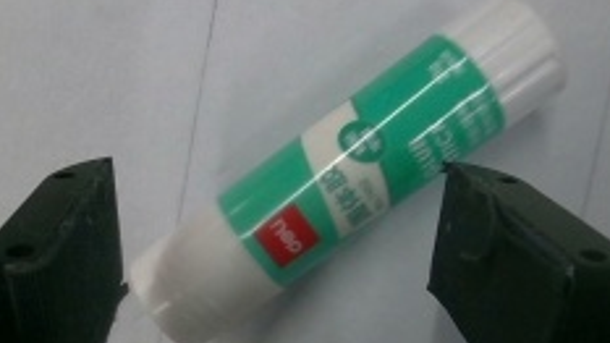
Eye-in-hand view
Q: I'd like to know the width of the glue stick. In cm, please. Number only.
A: 2.3
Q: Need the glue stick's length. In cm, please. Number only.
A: 9.5
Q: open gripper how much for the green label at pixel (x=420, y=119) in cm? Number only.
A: 2.2
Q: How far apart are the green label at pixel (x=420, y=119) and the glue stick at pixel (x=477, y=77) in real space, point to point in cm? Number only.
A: 1.3
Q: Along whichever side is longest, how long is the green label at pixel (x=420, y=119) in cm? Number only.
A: 5.6
